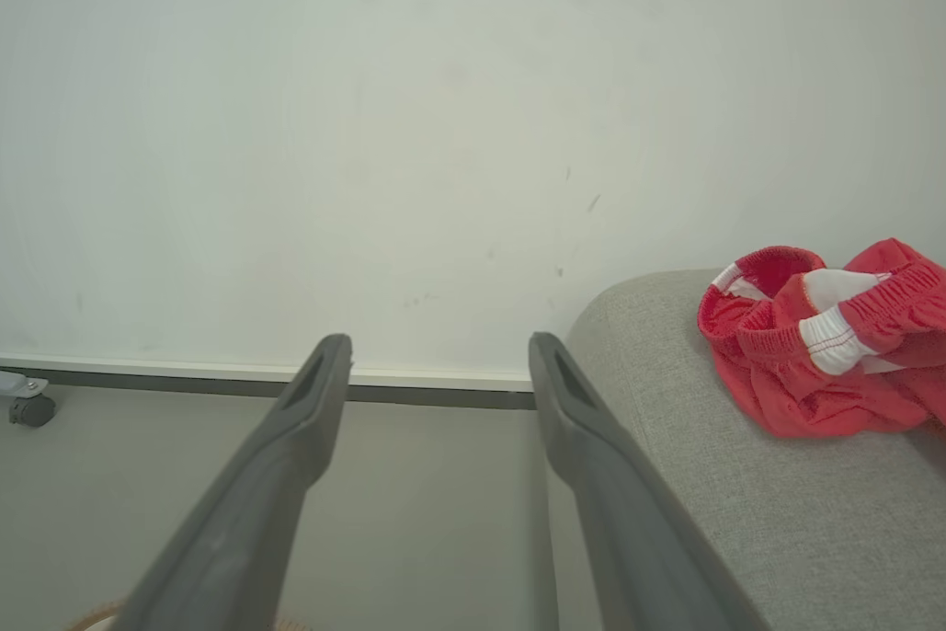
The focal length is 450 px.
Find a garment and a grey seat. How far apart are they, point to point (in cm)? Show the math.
Garment: pixel (869, 347), depth ≈ 19.6 cm
Grey seat: pixel (856, 531), depth ≈ 19.5 cm
Difference in the image plane ≈ 8.5 cm
Depth difference = 19.6 - 19.5 = 0.1 cm
Straight-line distance = √(difference in the image plane² + depth difference²) = √(8.5² + 0.1²) = 8.5 cm
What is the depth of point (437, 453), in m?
0.670
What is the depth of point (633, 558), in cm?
6.0
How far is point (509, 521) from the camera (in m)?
0.574
